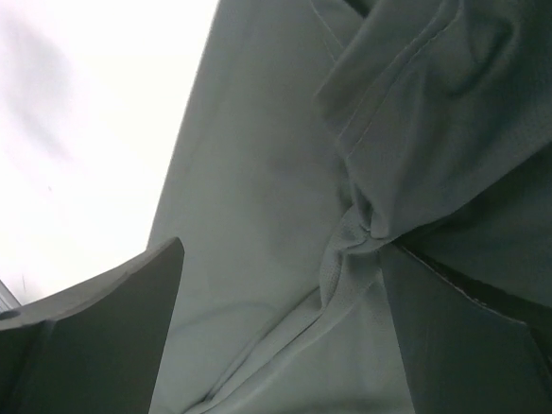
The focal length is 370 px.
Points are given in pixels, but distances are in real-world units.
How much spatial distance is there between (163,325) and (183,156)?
10.6cm

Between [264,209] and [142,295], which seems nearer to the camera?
[142,295]

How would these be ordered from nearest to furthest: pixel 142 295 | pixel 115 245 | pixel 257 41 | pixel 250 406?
pixel 142 295, pixel 257 41, pixel 250 406, pixel 115 245

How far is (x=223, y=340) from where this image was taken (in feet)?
0.773

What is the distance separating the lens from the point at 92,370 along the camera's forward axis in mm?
81

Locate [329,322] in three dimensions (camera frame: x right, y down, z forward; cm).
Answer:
(2.5, 5.4, 17.1)

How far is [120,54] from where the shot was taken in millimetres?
215

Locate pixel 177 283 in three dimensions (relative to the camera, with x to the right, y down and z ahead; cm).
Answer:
(-3.9, 3.0, 14.6)

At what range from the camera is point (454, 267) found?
13.4 cm

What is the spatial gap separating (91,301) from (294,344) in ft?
0.422

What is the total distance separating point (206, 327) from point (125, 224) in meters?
0.097

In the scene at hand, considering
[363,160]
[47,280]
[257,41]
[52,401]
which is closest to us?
[52,401]

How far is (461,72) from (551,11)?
0.080ft

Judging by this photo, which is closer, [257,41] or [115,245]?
[257,41]

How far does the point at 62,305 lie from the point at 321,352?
0.137m

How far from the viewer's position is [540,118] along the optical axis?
4.04 inches

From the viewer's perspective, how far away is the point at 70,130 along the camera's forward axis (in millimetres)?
279

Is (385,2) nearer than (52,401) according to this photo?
No

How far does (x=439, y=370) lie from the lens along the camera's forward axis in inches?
3.70

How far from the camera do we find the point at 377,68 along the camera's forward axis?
0.122m

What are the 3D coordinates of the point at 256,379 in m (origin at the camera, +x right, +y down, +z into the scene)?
(-0.012, 0.107, 0.226)

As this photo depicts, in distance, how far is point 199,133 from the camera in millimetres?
194

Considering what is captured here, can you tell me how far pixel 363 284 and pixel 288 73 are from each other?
94 mm
